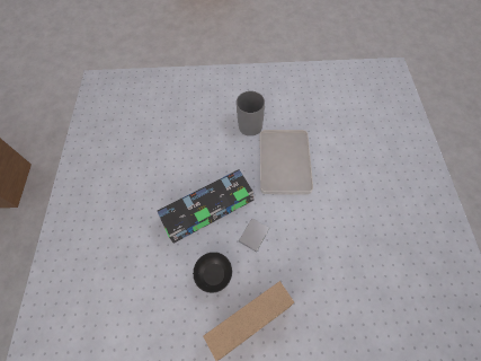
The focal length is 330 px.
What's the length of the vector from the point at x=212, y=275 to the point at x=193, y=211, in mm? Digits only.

172

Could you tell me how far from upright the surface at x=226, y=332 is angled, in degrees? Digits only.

90

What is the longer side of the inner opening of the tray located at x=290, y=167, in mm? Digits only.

211

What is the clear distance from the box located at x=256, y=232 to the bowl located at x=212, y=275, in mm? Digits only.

59

